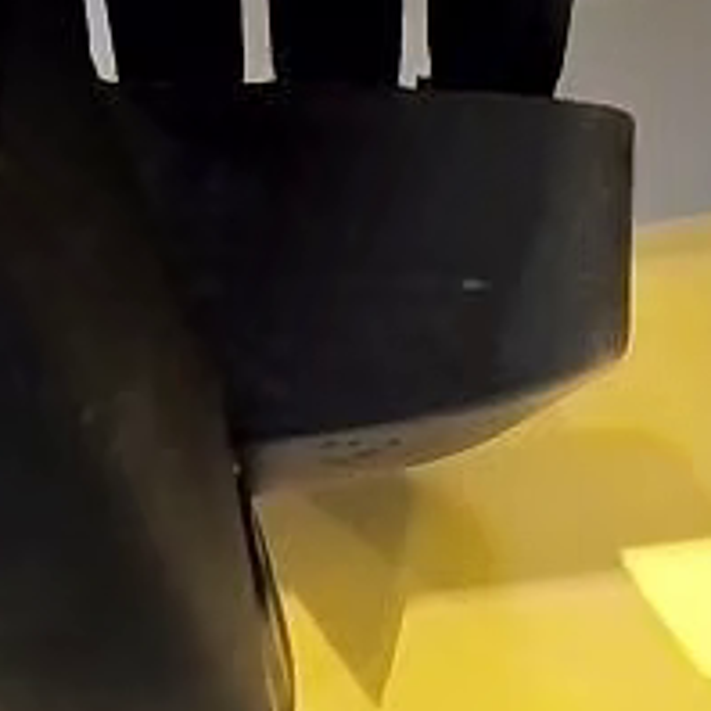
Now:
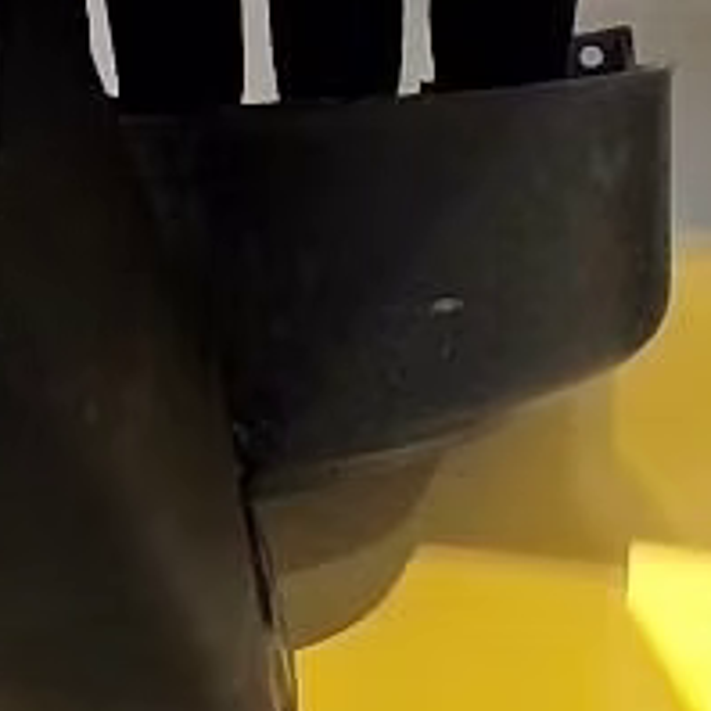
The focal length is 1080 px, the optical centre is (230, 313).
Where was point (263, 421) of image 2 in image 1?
on the gripper
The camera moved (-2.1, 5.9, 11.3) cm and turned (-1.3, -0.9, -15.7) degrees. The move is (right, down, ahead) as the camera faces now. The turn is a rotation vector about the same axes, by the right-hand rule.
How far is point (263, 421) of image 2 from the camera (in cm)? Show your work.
Same point in image 1: it moves with the camera, so can't triangulate
Depth by eye ≈ 9.5 cm
